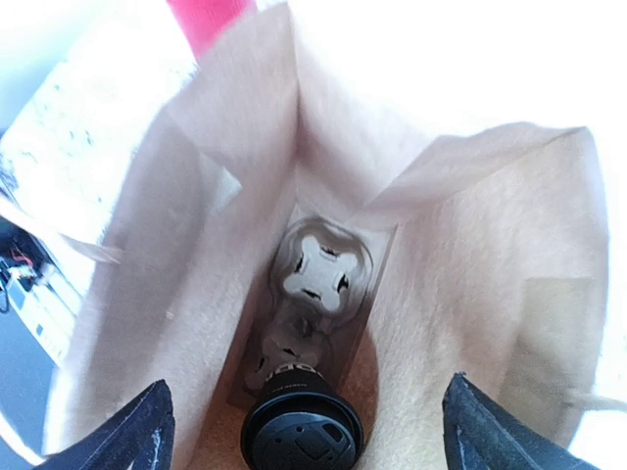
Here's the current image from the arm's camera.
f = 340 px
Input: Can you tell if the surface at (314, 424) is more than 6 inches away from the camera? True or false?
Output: true
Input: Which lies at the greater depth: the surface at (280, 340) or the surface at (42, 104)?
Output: surface at (42, 104)
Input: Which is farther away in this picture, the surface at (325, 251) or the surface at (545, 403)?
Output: surface at (325, 251)
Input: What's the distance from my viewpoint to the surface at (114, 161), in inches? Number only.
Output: 15.9
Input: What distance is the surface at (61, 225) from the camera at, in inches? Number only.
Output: 15.5
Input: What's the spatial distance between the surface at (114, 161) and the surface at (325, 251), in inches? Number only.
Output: 12.2
